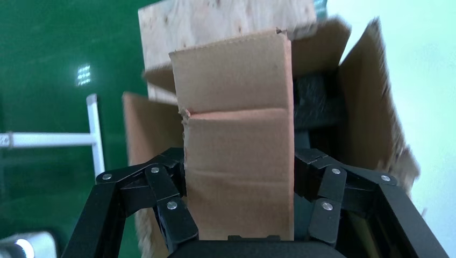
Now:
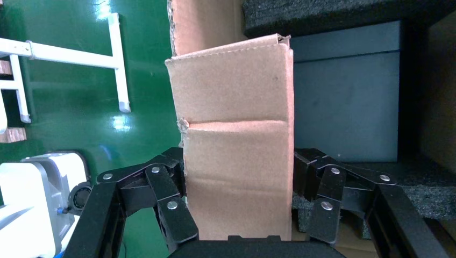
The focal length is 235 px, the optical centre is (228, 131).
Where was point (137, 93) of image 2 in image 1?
[114, 165]
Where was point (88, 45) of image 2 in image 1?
[66, 123]
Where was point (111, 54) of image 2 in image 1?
[88, 131]
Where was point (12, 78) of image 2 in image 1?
out of view
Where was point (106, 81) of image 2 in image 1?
[83, 156]
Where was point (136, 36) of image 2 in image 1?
[113, 114]
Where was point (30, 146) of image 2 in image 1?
out of view
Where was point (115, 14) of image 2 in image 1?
[94, 96]
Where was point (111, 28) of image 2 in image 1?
[89, 108]
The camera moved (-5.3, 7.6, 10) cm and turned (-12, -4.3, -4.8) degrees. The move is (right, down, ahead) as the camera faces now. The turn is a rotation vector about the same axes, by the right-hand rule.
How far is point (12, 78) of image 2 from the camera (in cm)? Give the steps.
Match in image 1: out of view, so can't triangulate
Depth by eye: about 176.6 cm
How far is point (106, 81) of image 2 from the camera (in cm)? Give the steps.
Match in image 1: (83, 156)
Lens distortion: small
Without the rotation = (83, 156) rotated by (12, 4.3, 4.8) degrees = (106, 96)
Shift in y = 96 - 81 = 15 px
Pixels from centre = 96 - 131 = -35 px
Depth = (focal length * move down - pixels from centre * move ahead) / shift = (235 * 7.6 - (-35) * 10) / 15 = (1786 - (-350)) / 15 = 2136 / 15 = 142.4 cm
